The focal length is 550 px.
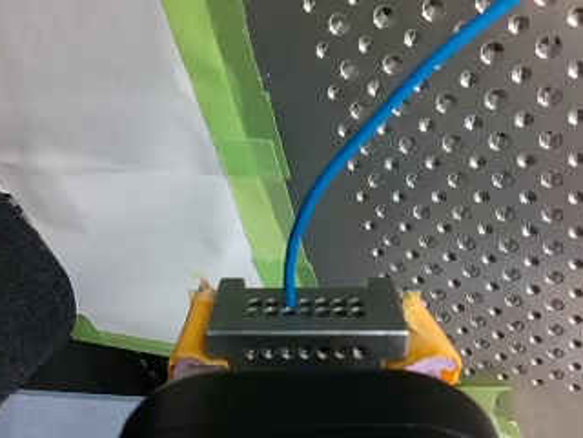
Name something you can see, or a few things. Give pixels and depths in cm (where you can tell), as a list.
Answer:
- table (547, 227): 25.6 cm
- blue cable (341, 150)

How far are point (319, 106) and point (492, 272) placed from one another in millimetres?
126

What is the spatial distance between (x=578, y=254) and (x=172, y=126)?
0.22m

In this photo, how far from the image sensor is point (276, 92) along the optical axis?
269 millimetres

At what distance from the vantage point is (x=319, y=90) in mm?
258

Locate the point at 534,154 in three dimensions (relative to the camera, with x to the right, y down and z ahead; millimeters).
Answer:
(104, -28, 236)

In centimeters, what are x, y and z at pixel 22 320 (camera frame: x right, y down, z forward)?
(-25.5, 9.6, 52.2)

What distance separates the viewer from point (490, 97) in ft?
0.75

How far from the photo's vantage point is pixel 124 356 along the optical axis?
90.6cm

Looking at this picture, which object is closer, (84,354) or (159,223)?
(159,223)

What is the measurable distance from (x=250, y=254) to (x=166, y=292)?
119mm

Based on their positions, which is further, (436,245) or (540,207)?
(436,245)

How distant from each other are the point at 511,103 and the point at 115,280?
364mm

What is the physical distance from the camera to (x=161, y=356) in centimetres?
91.9

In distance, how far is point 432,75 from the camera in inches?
9.11

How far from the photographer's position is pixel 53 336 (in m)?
0.55

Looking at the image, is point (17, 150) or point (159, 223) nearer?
point (159, 223)

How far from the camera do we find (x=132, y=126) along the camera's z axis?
33.6 centimetres
